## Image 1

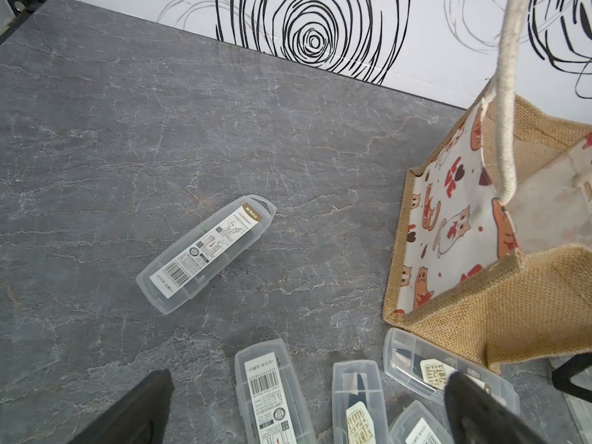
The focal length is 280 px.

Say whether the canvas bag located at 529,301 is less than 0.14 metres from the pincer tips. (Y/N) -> N
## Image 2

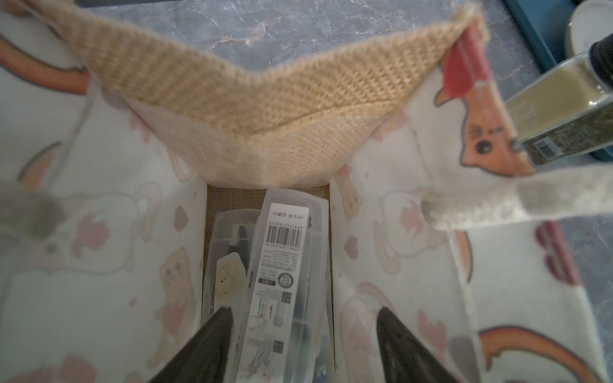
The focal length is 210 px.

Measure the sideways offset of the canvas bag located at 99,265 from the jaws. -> left by 0.078 metres
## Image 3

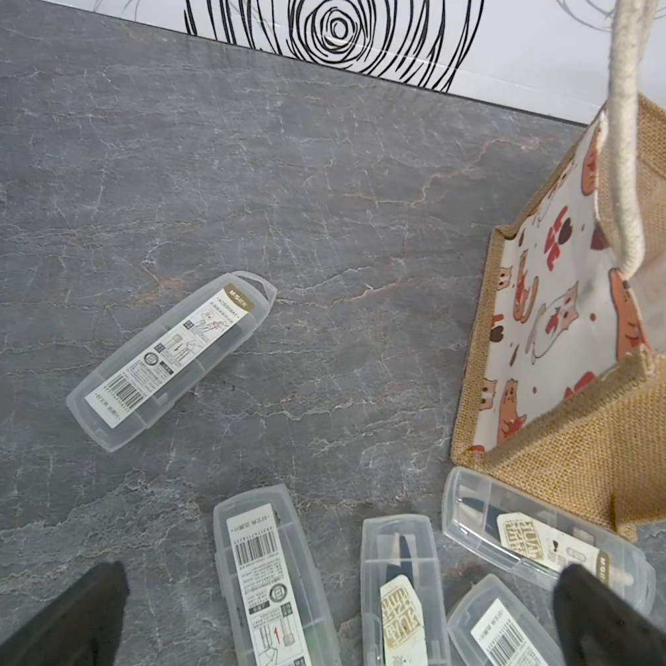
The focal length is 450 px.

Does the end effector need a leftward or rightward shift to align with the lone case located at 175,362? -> left
